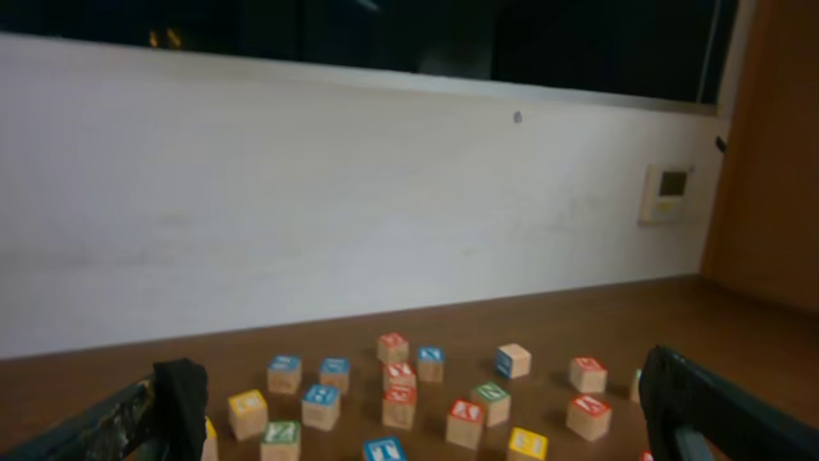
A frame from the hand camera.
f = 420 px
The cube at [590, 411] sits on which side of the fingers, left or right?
Right.
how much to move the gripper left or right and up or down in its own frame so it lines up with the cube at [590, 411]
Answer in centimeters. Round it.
19 centimeters to the right and 28 centimeters down.
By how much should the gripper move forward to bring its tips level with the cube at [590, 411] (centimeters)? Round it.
23 centimeters.
